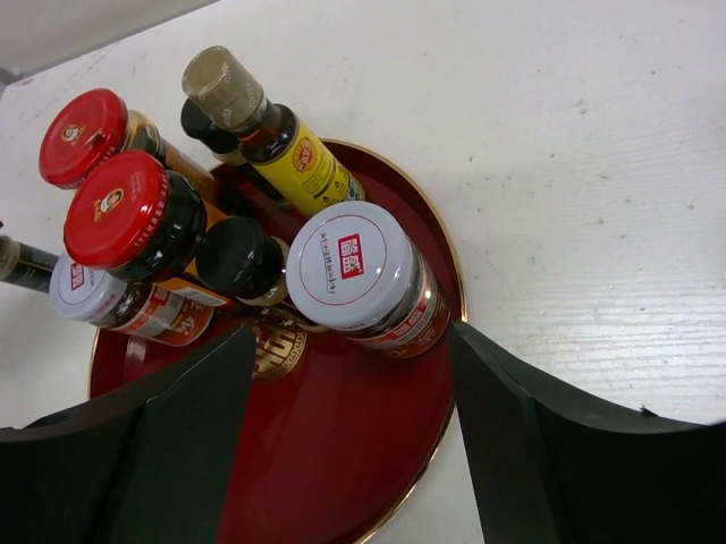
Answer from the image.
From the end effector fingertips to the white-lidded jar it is 0.06 metres.
